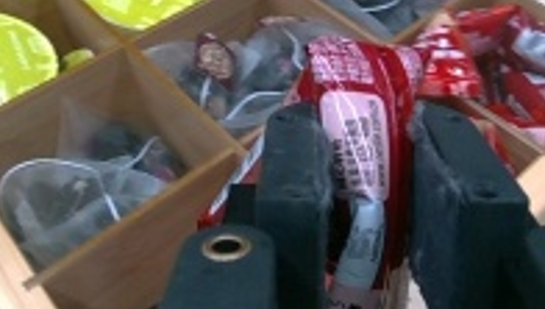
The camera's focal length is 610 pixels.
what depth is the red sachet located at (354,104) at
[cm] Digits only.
9.5
